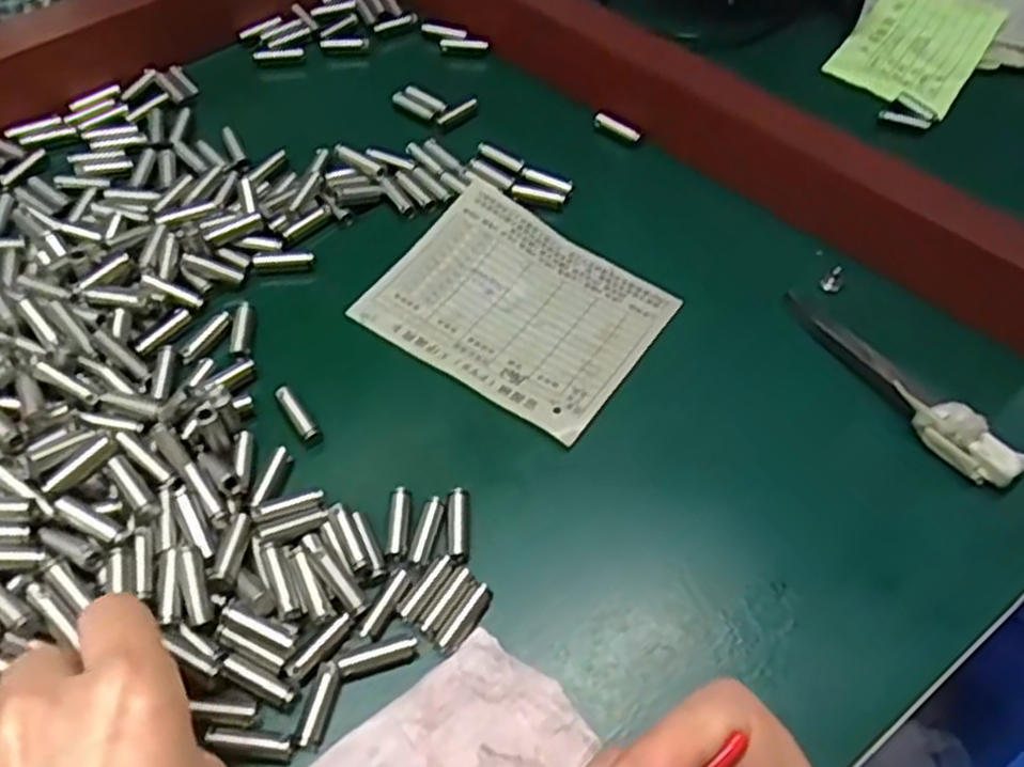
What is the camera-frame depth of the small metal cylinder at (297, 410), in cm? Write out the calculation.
Opposite edges: (277, 388), (315, 440)
Physical size parallel to the image plane ≈ 2.4 cm
Size in the image = sqrt((315 - 277)^2 + (440 - 388)^2) = 64 px
Focal length ≈ 850 px
Distance from the camera = focal length * physical size / size in the image = 850 * 2.4 / 64 = 31.9 cm
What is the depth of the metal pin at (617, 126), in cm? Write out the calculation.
Opposite edges: (593, 116), (639, 141)
Physical size parallel to the image plane ≈ 2.6 cm
Size in the image = sqrt((639 - 593)^2 + (141 - 116)^2) = 52 px
Distance from the camera = focal length * physical size / size in the image = 850 * 2.6 / 52 = 42.5 cm
